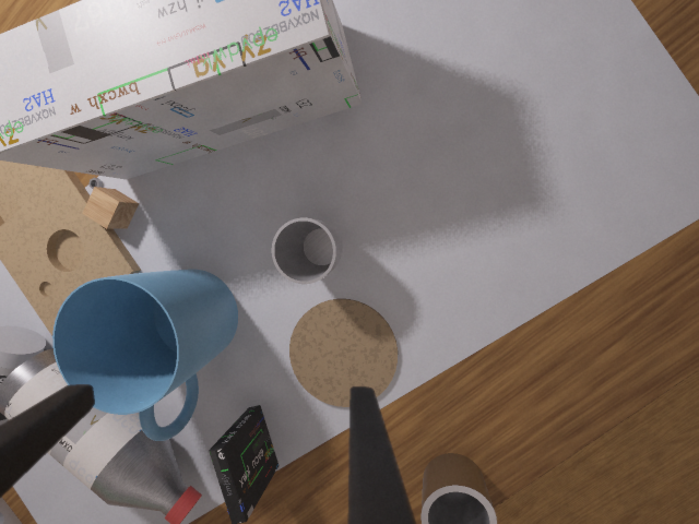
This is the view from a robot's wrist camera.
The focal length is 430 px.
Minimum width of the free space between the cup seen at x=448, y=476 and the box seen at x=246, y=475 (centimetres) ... 12.5
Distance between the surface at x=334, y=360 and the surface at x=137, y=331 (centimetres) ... 17.2
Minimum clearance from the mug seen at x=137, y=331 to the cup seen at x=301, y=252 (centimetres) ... 6.5
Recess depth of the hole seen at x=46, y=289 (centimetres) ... 0.4
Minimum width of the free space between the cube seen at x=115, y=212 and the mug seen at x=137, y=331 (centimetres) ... 5.7
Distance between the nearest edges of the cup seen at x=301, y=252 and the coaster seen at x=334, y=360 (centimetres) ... 2.8
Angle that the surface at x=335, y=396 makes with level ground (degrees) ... 0
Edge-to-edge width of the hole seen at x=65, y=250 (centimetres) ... 3.9
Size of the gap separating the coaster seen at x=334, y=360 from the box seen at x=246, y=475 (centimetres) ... 4.4
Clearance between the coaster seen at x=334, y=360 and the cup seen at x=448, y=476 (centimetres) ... 7.1
